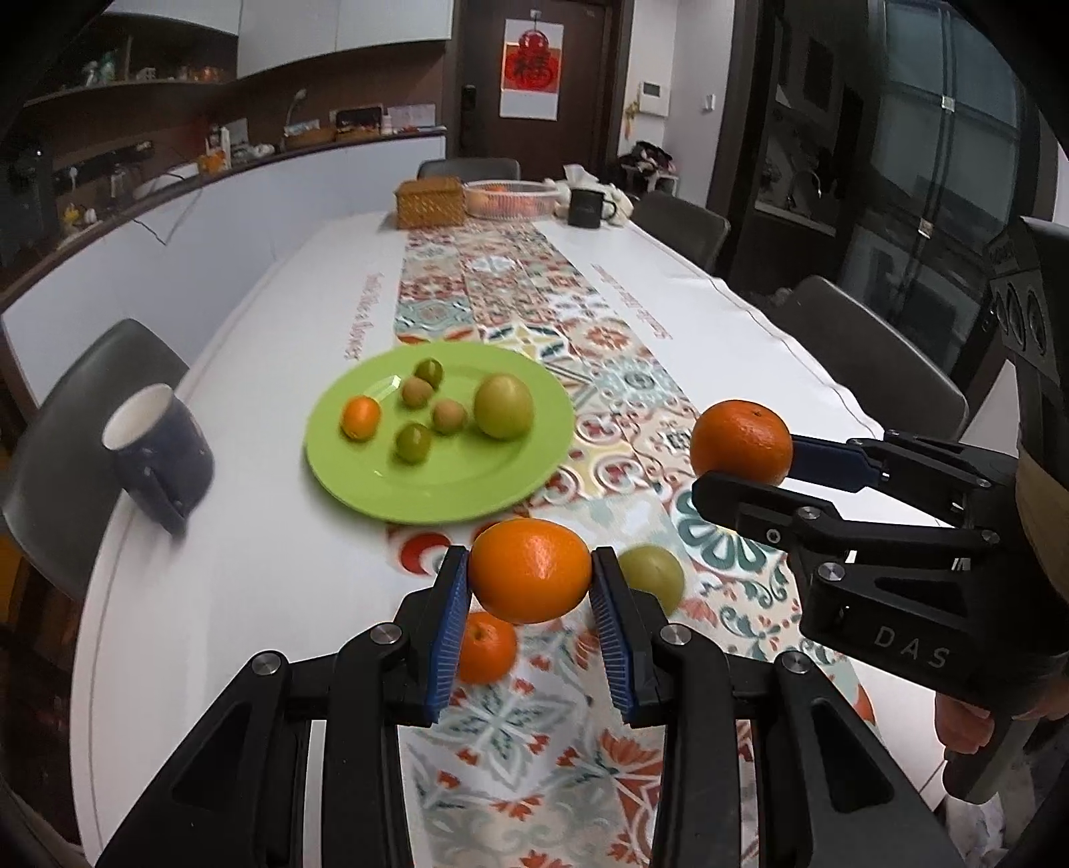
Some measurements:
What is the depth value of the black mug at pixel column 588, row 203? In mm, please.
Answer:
About 834 millimetres from the camera.
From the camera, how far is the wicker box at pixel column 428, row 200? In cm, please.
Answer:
Looks like 77.5 centimetres.
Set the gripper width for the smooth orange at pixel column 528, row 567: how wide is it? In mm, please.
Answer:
Approximately 34 millimetres.
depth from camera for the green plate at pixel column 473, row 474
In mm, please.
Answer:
Somewhere near 297 millimetres.
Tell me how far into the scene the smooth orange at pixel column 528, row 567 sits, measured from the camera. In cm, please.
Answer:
I'd say 10.3 centimetres.
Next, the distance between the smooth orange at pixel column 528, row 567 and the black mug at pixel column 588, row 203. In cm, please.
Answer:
approx 96.9 centimetres
